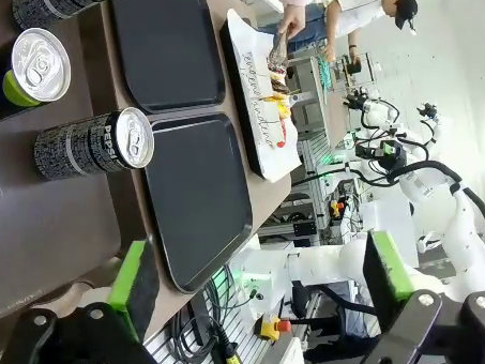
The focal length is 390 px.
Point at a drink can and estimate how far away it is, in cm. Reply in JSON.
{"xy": [109, 142], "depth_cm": 29.5}
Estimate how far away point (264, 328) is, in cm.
103.8
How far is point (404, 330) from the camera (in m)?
0.07
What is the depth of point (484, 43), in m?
2.93
